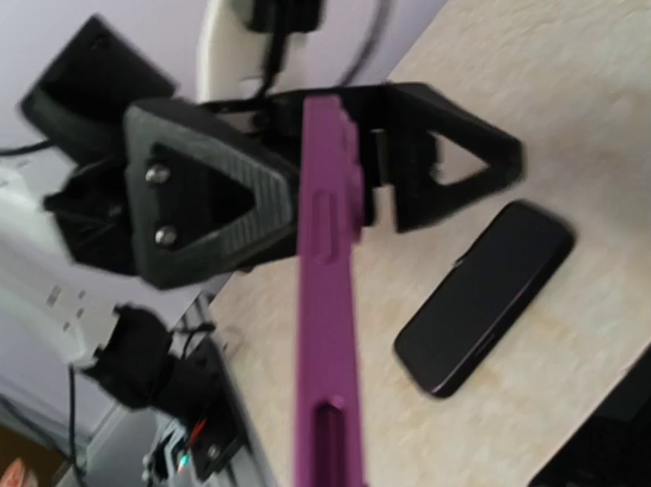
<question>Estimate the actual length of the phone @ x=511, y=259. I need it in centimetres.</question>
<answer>15.2</answer>
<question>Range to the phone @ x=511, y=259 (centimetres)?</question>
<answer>41.5</answer>
